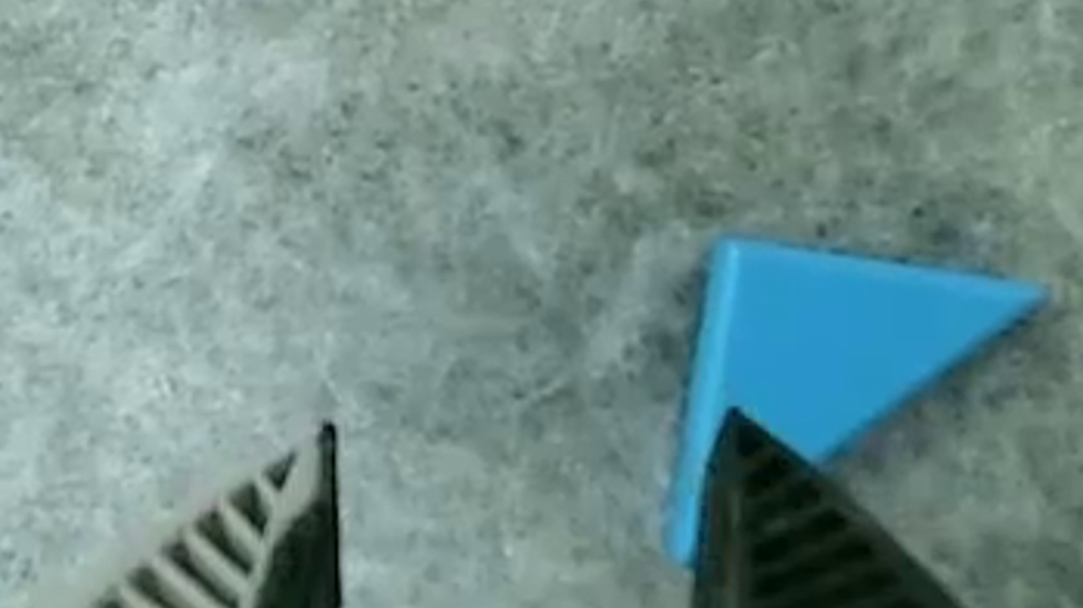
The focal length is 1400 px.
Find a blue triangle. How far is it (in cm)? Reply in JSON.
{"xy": [817, 339], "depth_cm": 14.4}
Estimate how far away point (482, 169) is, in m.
0.154
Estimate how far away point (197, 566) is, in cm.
10.5
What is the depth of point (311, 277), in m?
0.155
